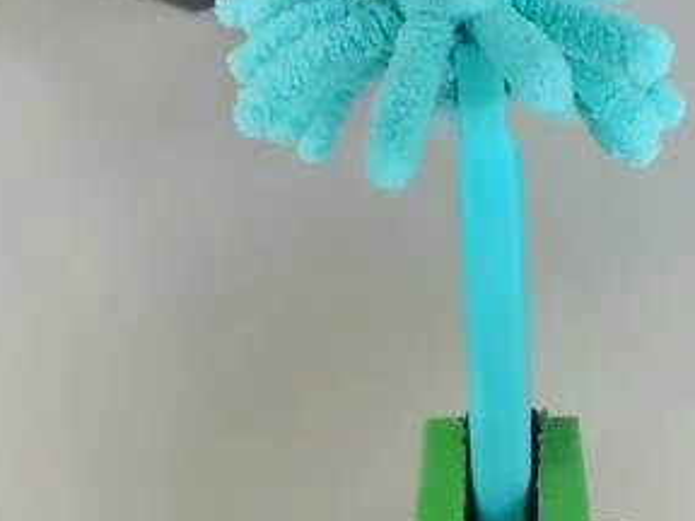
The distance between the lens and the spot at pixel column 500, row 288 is 125 mm.
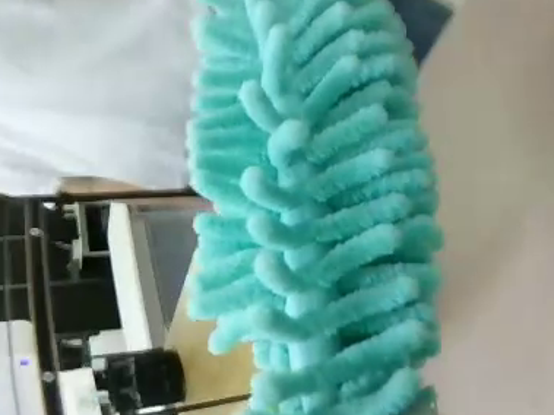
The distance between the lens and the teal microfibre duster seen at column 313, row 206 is 116 mm.
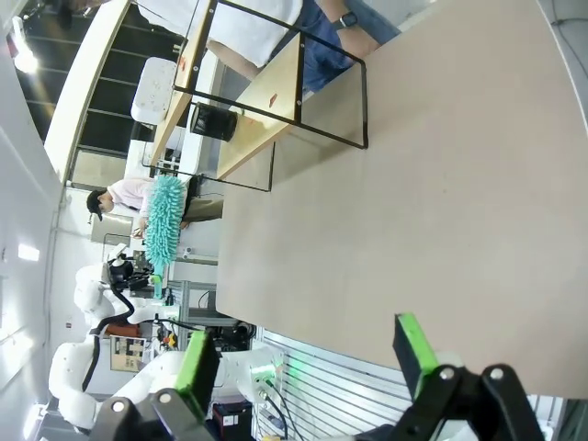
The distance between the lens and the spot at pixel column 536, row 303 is 300 mm.
